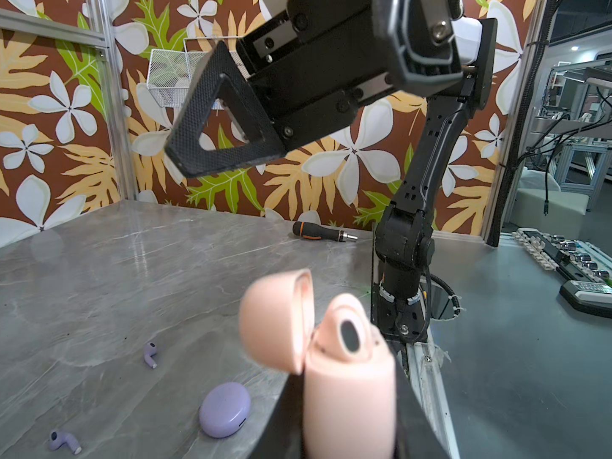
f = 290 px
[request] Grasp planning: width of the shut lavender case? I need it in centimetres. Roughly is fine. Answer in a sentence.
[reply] The shut lavender case has a width of 5 centimeters.
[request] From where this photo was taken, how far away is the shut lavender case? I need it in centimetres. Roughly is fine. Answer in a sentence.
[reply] The z-distance from the camera to the shut lavender case is 29 centimeters.
